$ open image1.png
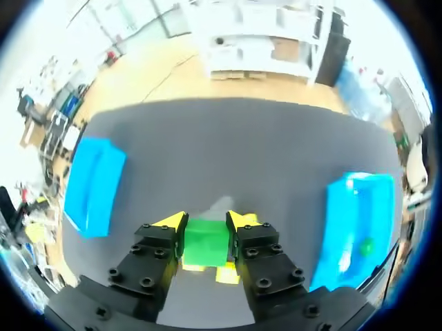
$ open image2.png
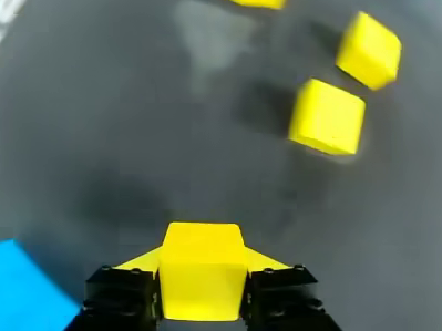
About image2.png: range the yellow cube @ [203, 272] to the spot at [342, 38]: 16.9 centimeters.
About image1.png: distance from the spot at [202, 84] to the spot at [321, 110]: 132.7 centimeters.
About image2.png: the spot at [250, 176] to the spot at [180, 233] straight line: 5.7 centimeters.
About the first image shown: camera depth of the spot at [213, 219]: 23.3 centimeters.
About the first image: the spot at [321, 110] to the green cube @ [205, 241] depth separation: 15.9 centimeters.
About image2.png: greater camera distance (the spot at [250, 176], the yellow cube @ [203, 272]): The spot at [250, 176].
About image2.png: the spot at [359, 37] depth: 10.4 centimeters.
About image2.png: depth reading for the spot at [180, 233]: 10.4 centimeters.
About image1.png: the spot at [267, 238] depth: 7.0 centimeters.
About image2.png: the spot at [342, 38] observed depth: 13.2 centimeters.
